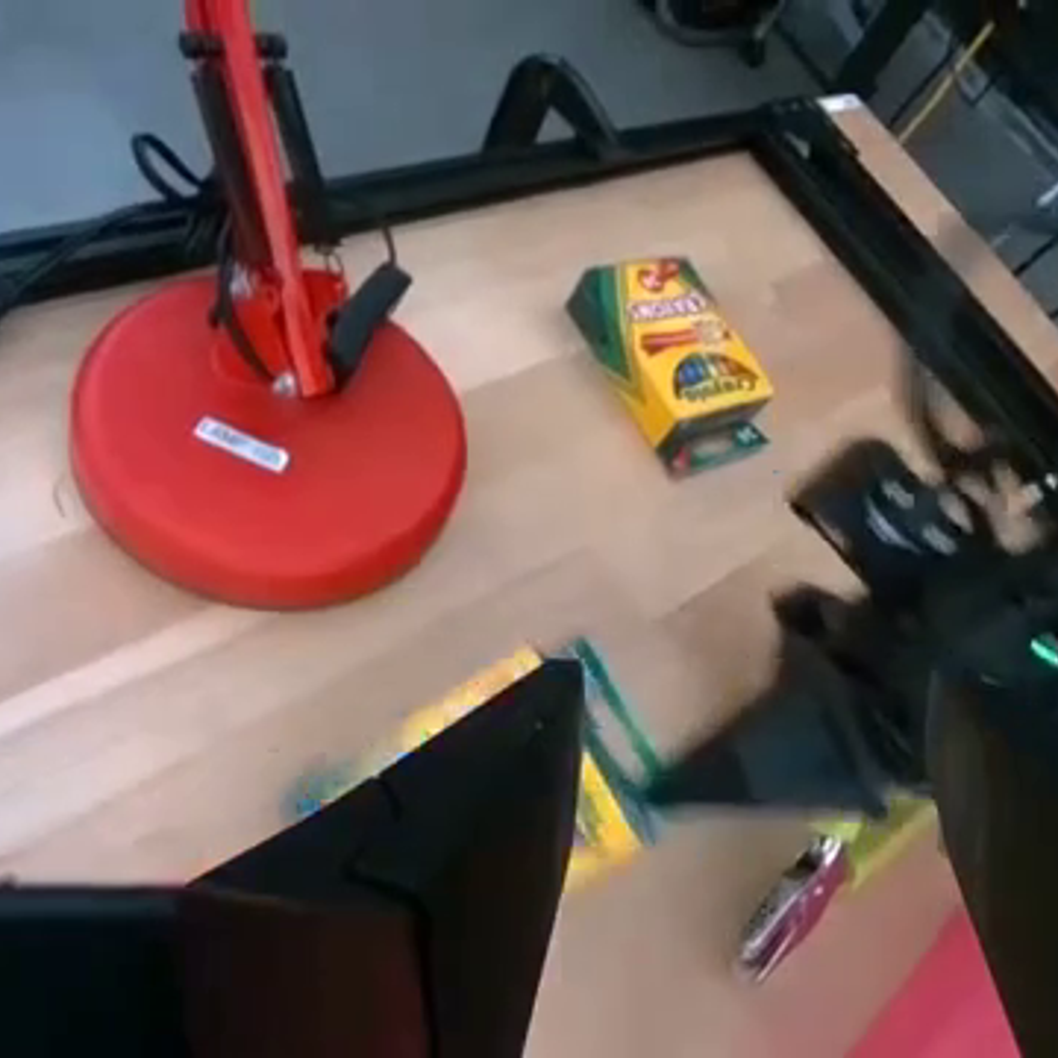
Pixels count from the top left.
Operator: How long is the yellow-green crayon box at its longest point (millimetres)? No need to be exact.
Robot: 119 mm.
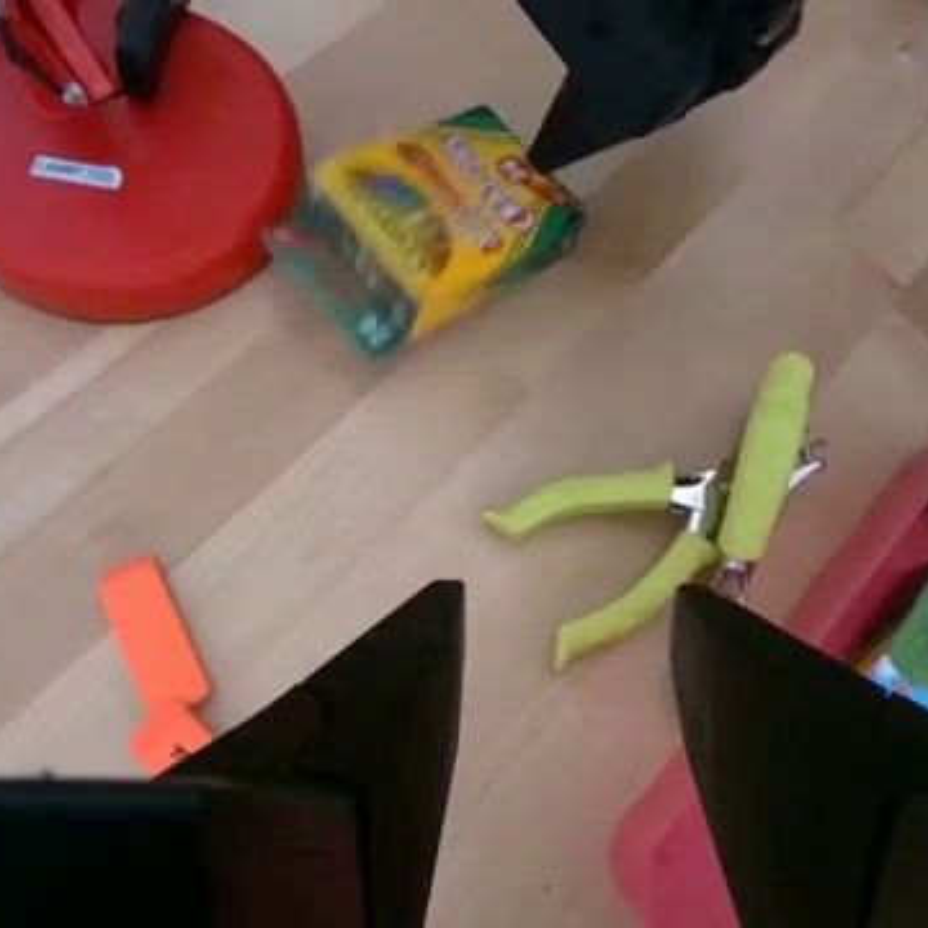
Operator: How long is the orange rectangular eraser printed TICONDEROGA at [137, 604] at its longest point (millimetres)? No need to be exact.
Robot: 53 mm.
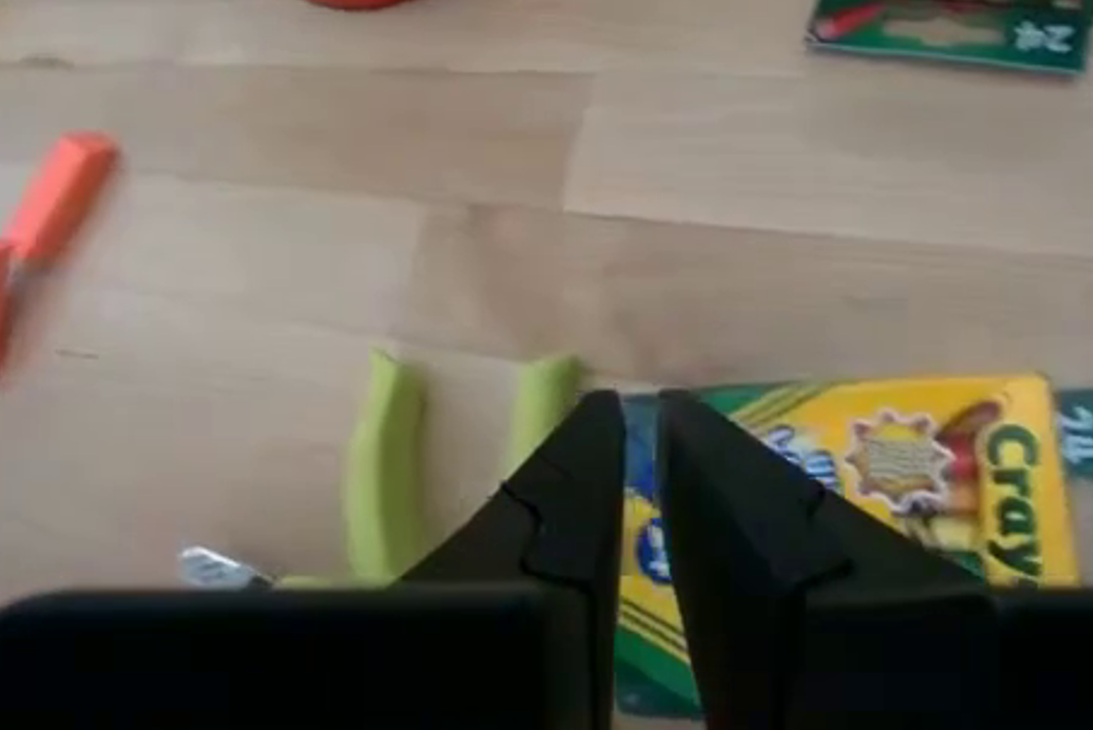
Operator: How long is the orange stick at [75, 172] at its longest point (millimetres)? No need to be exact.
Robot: 58 mm.
